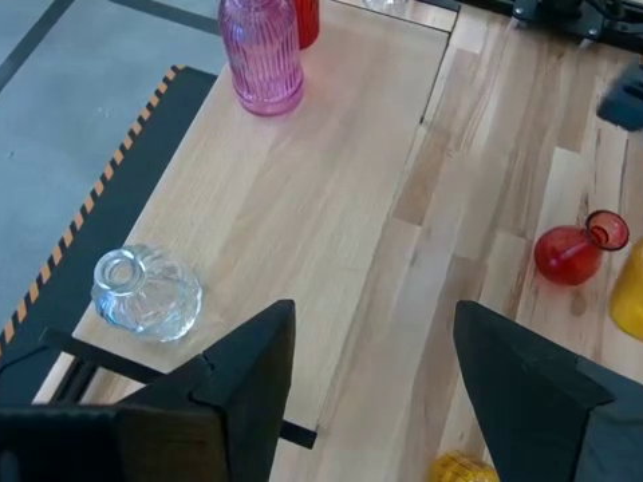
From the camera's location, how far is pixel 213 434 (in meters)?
0.054

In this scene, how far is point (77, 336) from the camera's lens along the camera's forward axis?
0.312 meters

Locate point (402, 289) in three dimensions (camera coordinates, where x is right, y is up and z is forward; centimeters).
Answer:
(9.3, -5.6, 49.3)

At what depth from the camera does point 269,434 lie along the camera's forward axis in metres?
0.082

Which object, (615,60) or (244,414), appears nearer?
(244,414)

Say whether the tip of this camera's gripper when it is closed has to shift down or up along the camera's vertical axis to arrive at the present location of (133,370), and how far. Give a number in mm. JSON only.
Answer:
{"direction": "down", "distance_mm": 69}

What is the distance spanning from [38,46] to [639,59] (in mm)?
1977

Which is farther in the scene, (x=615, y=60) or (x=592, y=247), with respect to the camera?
(x=615, y=60)

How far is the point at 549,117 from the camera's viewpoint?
57.6 centimetres

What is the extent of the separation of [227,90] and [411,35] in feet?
0.638

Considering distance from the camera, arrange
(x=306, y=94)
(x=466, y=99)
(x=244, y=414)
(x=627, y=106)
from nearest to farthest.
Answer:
(x=244, y=414) → (x=627, y=106) → (x=306, y=94) → (x=466, y=99)

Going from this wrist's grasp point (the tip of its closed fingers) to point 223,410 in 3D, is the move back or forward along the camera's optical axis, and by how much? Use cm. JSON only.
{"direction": "back", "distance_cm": 5.1}

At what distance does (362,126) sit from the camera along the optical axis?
0.399 meters

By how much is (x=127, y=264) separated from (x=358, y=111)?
242mm

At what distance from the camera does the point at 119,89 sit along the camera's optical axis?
1.630m

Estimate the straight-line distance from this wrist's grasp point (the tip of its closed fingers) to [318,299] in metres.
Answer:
0.235

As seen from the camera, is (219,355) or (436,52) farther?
(436,52)

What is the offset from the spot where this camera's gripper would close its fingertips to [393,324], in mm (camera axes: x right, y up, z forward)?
(65, -73, 370)

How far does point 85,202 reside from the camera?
57.46 inches

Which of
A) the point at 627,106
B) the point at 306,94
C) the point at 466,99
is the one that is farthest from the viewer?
the point at 466,99

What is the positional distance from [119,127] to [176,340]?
1.459m

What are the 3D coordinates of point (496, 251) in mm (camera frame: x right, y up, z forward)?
(209, -12, 507)

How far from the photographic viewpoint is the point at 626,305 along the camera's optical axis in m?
0.341

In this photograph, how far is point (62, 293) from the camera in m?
1.342

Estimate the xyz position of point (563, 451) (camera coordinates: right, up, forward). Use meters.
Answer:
(0.036, -0.032, 0.062)

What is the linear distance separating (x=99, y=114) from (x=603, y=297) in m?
1.662

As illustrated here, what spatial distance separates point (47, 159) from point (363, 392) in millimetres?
1524
